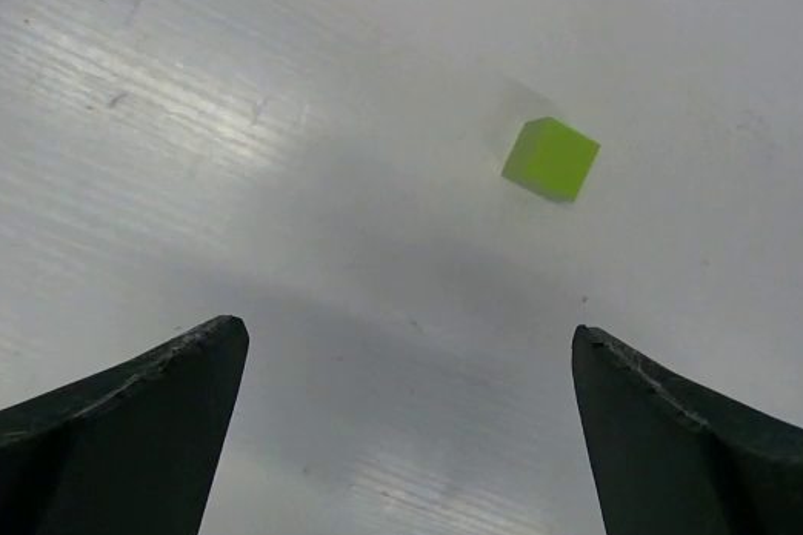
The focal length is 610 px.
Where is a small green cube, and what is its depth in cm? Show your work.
Position in the image: (549, 159)
Endpoints: (516, 141), (585, 175)
Apparent span = sqrt((585 - 516)^2 + (175 - 141)^2) = 77 px
True span: about 3.1 cm
Depth = focal length * true span / apparent span = 610 * 3.1 / 77 = 24.6 cm
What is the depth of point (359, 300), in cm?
25.0
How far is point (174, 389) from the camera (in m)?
0.112
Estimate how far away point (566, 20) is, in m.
0.253
